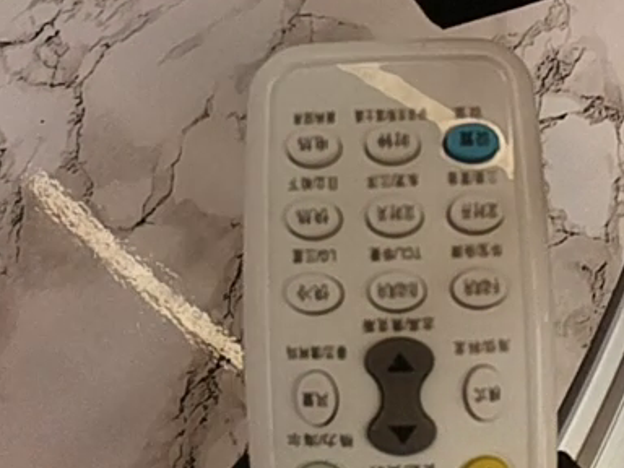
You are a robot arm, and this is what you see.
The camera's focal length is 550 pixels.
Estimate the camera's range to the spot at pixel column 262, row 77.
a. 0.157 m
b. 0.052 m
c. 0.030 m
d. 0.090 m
d
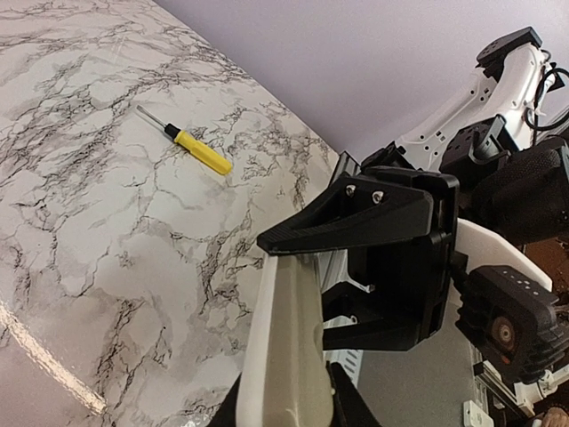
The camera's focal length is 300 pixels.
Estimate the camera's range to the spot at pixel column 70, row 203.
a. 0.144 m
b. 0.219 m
b
